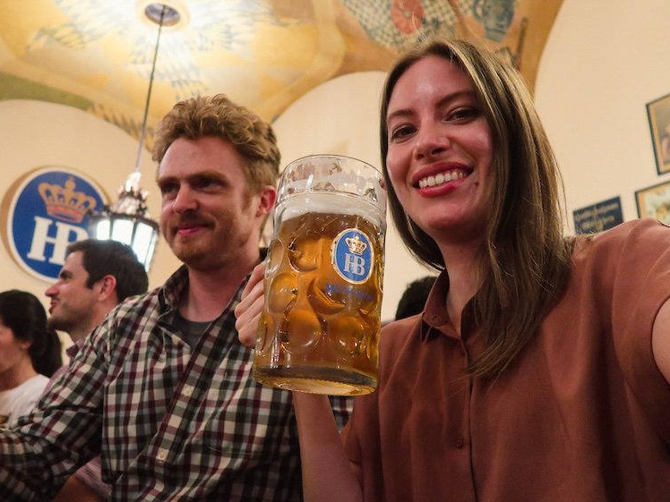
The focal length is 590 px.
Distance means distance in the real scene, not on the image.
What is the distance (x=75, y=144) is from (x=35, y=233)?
1.29 metres

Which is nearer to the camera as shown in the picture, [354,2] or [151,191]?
[354,2]

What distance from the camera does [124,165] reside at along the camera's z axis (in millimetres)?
7553

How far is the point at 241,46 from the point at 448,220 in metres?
5.98

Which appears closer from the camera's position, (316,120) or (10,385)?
(10,385)

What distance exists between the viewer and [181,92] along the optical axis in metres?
7.05

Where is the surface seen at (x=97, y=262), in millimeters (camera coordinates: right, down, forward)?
(-1260, 62, 3116)

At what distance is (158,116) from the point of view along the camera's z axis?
7500 mm

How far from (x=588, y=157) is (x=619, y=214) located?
474 mm

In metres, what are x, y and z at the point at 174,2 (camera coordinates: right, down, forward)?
(-1.59, -2.46, 5.84)

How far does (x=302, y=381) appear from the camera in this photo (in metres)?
0.70

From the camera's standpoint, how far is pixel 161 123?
5.40 feet

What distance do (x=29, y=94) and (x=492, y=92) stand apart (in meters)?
7.35

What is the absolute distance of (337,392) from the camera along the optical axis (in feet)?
2.38

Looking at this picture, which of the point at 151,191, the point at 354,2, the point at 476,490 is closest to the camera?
the point at 476,490

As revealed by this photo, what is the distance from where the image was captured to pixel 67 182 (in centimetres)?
705

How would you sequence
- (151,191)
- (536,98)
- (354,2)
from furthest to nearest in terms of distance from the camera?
(151,191), (354,2), (536,98)

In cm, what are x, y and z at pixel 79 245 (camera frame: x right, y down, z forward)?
(-142, -3, 328)

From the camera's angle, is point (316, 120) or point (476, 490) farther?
point (316, 120)

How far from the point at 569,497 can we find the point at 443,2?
471 centimetres

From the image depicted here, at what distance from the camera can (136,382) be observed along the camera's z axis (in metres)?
1.33

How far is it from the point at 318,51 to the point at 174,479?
5.53 meters

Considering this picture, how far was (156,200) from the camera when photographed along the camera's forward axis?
26.0 feet
